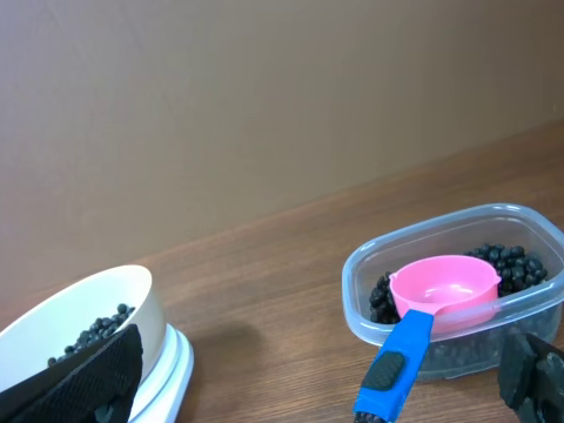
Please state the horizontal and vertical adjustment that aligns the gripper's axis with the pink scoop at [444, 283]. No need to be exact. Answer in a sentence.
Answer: The alignment correction needed for the pink scoop at [444, 283] in the gripper's frame is 9 cm to the right and 10 cm down.
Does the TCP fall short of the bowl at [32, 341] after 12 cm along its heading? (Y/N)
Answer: Y
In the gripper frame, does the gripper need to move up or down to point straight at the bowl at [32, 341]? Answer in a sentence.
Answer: To aim directly at the bowl at [32, 341], the end effector must shift, in its own frame, down.
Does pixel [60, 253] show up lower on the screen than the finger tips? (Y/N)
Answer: N.
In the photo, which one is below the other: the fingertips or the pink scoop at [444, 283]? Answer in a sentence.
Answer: In the photo, the fingertips are below the pink scoop at [444, 283].
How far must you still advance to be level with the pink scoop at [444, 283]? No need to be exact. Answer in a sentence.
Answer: For the fingertips to be even with the pink scoop at [444, 283], the arm must advance 17 cm.
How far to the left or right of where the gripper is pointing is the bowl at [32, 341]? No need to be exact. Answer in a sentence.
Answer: Measured left/right from the fingertips, the bowl at [32, 341] sits 29 cm to the left.
